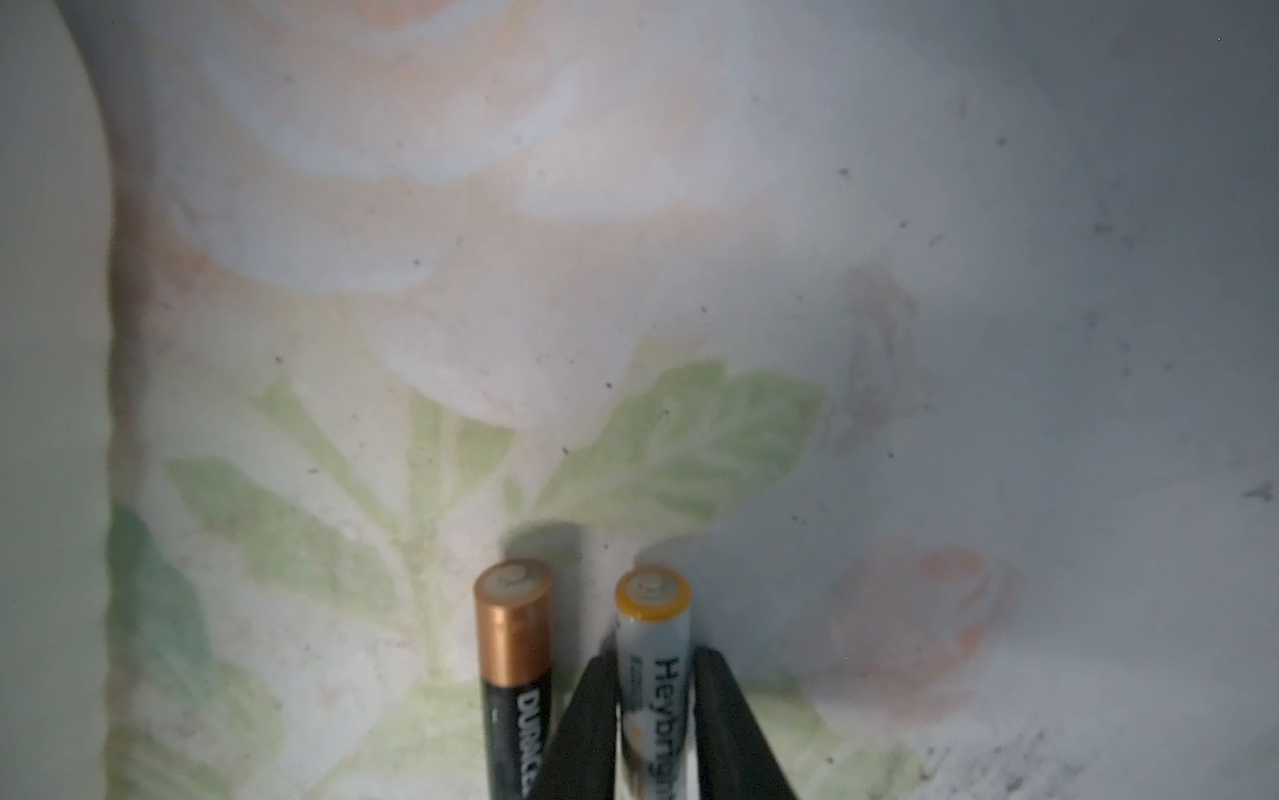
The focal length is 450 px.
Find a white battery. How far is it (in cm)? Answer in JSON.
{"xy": [655, 595], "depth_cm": 8.1}
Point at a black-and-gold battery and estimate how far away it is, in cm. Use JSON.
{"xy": [517, 585], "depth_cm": 8.1}
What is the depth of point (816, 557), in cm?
9.0
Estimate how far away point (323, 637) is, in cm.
9.2
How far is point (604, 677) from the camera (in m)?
0.084
